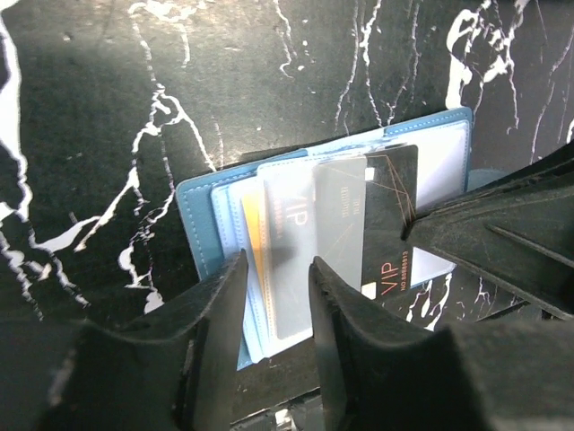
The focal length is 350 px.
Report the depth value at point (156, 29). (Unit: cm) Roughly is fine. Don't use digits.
eleven centimetres

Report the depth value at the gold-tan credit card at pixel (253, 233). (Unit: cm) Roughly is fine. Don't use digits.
fifteen centimetres

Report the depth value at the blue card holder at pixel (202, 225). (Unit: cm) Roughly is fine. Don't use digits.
fourteen centimetres

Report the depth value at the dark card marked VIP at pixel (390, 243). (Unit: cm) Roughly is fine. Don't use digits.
eighteen centimetres

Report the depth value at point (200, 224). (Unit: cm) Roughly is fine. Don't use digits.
fourteen centimetres

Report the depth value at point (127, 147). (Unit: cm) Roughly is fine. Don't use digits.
twelve centimetres

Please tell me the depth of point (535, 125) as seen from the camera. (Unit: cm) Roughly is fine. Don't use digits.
twenty-three centimetres

